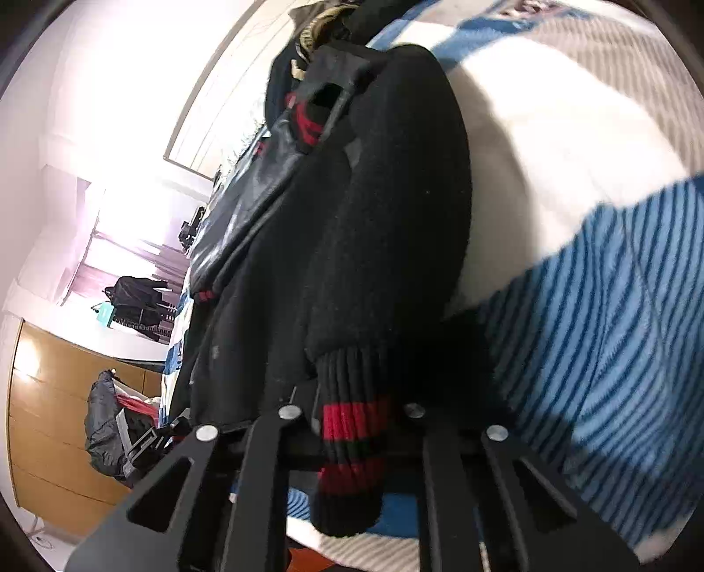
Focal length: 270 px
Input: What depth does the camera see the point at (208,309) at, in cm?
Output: It's about 48.0 cm away.
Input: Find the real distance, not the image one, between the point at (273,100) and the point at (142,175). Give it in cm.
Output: 207.1 cm
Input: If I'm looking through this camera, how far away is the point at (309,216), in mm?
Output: 233 mm from the camera.
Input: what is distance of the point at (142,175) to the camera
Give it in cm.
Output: The point at (142,175) sits about 174.3 cm away.
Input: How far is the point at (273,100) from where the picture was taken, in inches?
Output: Approximately 25.1 in.
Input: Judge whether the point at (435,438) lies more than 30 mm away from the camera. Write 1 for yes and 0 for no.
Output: 1
